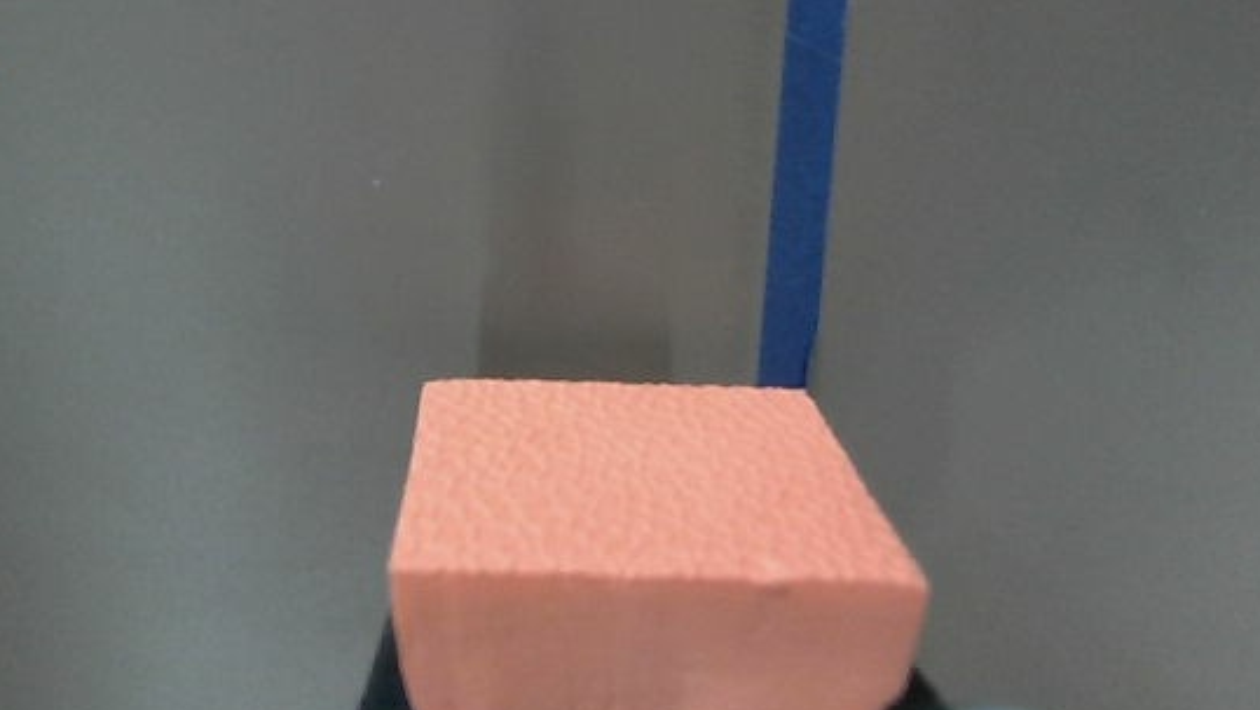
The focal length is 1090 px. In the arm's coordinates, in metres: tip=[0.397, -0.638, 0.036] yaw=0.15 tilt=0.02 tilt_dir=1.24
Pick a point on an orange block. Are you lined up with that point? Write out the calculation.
Orange block: pixel (659, 594)
Where the gripper would land: (626, 650)
Gap right in the picture ≈ 0.001 m
Gap up in the picture ≈ 0.026 m
Picture right, in the arm's axes = (cos(yaw), sin(yaw)) = (cos(0.15), sin(0.15)) = (0.989, 0.149)
Picture up, in the arm's axes = (-sin(yaw), cos(yaw)) = (-0.149, 0.989)
Move = gap right × picture right + gap up × picture up = 0.001 × (0.989, 0.149) + 0.026 × (-0.149, 0.989) = (-0.003, 0.026) m
New position = tip + move = (0.397, -0.638) + (-0.003, 0.026) = (0.394, -0.612) m
Length of the move = √((-0.003)² + 0.026²) = 0.026 m
Lined up (within 0.02 m)? 0.026 ≥ 0.02, so no
